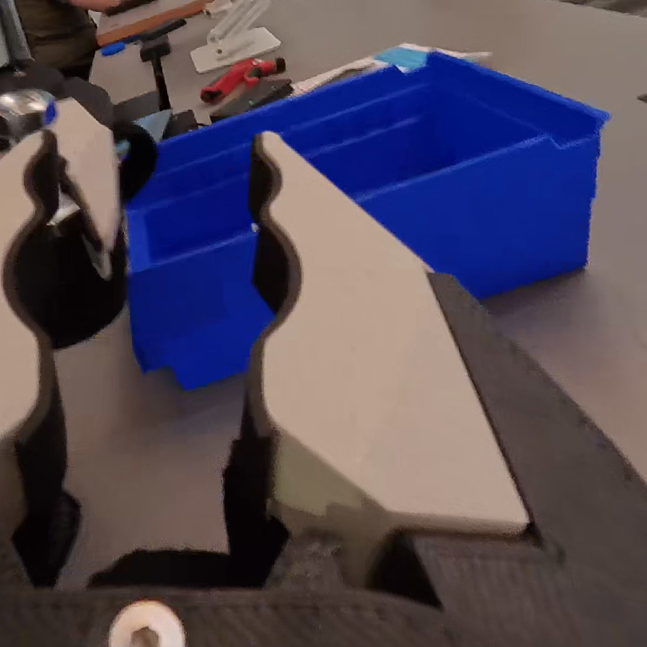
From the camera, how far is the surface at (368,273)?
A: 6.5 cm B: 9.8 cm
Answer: B
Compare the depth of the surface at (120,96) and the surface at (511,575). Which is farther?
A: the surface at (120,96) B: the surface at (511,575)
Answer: A
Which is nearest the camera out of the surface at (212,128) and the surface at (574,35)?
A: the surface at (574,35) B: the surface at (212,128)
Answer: B
